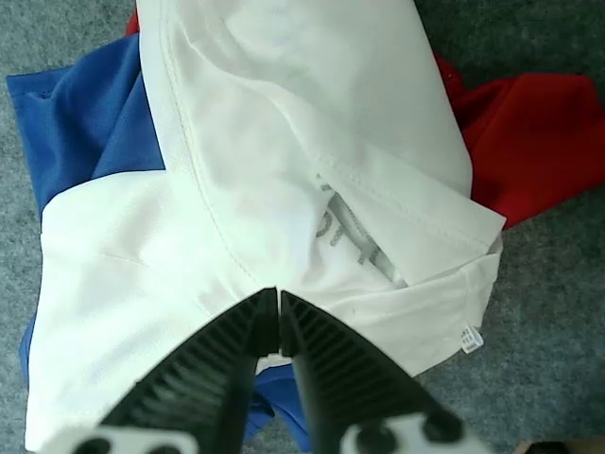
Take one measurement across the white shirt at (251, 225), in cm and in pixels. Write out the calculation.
Real size ≈ 20.7 cm
Opposite edges: (43, 225), (501, 225)
Size in the image = 501 - 43 = 458 px
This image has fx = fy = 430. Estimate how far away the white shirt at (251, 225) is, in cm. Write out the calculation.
Distance from the camera = focal length × real size / size in the image = 430 × 20.7 / 458 = 19.4 cm
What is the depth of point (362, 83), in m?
0.174
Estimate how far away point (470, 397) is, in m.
0.236
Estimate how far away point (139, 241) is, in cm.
19.9
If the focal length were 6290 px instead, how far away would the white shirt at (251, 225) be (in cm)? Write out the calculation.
Distance from the camera = focal length × real size / size in the image = 6290 × 20.7 / 458 = 284.3 cm
